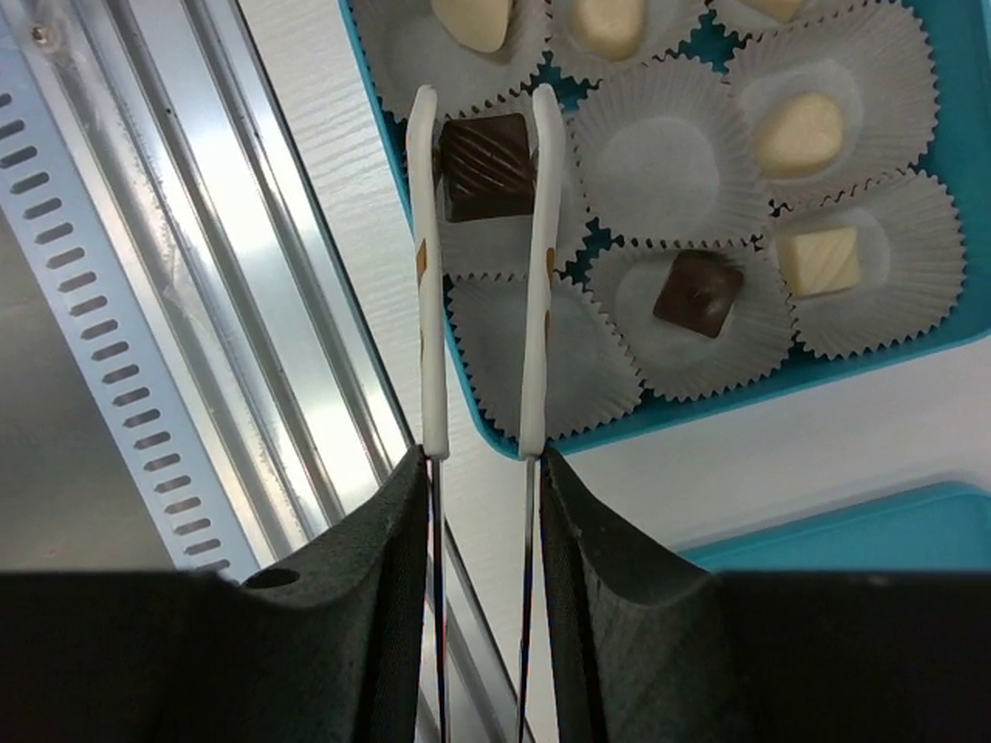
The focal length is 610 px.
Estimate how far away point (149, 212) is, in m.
0.255
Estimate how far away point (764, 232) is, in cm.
21.9
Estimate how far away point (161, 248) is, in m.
0.257
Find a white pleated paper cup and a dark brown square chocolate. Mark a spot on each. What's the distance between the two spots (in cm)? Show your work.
White pleated paper cup: at (864, 58), depth ≈ 21.2 cm
Dark brown square chocolate: at (703, 285), depth ≈ 22.9 cm
Gap in the image plane ≈ 9.4 cm
Depth gap = 22.9 - 21.2 = 1.7 cm
Straight-line distance = √(gap in the image plane² + depth gap²) = √(9.4² + 1.7²) = 9.6 cm
